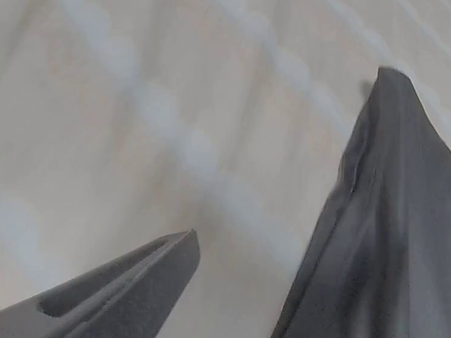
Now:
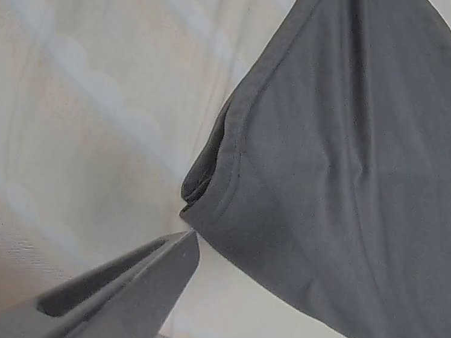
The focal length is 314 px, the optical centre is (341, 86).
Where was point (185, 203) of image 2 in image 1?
out of view
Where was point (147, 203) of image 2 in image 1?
out of view
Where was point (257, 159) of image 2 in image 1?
out of view
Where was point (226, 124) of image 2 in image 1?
out of view
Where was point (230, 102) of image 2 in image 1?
out of view
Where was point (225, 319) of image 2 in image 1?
out of view
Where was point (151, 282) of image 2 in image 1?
on the gripper
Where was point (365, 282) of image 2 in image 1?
out of view
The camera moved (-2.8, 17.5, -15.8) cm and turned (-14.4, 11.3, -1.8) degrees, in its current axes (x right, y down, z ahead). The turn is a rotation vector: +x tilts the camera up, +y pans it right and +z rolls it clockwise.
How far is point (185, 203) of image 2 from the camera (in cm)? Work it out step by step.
Match in image 1: out of view, so can't triangulate
Depth ≈ 16.1 cm
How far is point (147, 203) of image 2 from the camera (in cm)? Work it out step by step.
Match in image 1: out of view, so can't triangulate
Depth ≈ 14.7 cm
